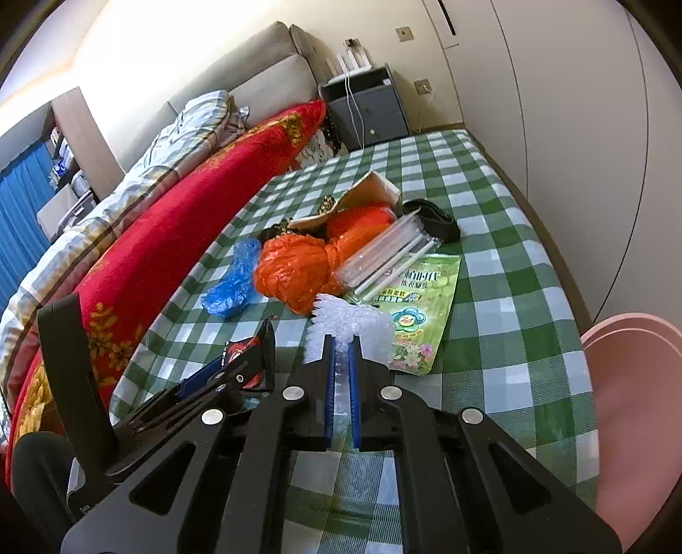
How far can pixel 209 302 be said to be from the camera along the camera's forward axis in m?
0.29

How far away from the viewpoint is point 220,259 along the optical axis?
16.54 inches

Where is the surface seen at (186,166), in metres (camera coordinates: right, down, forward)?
(-0.549, -0.403, 0.751)

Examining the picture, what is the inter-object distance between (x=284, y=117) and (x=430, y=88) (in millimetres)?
881

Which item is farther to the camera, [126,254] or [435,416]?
[126,254]

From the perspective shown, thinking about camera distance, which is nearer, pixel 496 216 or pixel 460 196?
pixel 496 216

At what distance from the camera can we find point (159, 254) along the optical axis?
35.0cm

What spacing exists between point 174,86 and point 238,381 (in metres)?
1.98

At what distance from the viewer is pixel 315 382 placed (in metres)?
0.08

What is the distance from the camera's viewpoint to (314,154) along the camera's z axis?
2.894ft

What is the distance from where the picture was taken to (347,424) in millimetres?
156

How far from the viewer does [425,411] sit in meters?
0.06

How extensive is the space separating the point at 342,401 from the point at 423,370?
59 millimetres

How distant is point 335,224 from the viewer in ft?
0.96

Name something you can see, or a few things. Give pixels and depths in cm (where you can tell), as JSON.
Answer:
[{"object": "paper bag", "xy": [367, 196], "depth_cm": 28.7}, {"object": "green pouch", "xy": [417, 307], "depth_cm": 19.8}, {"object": "pink bin", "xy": [631, 409]}, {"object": "bubble wrap", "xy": [353, 319]}, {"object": "wrapper", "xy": [245, 347], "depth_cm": 18.2}]

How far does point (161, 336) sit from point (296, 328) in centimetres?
23.6

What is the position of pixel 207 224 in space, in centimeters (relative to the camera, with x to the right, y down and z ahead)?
(-25.4, -10.5, 44.4)
